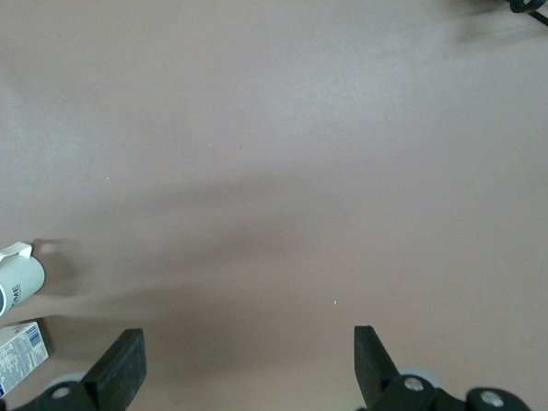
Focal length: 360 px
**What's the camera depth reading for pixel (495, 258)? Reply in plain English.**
Pixel (495, 258) is at a depth of 59.3cm.

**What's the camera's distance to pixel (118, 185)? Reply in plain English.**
From where the picture was taken, pixel (118, 185) is about 59.1cm away.

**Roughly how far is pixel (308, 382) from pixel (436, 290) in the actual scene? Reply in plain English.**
The Euclidean distance from pixel (308, 382) to pixel (436, 290) measures 28.4cm.

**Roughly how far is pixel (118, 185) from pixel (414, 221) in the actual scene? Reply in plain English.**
A string stretched from pixel (118, 185) to pixel (414, 221) would measure 49.5cm.

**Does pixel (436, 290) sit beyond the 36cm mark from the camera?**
Yes

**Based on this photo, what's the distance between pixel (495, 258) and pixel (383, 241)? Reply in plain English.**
The direct distance between pixel (495, 258) and pixel (383, 241) works out to 19.0cm.

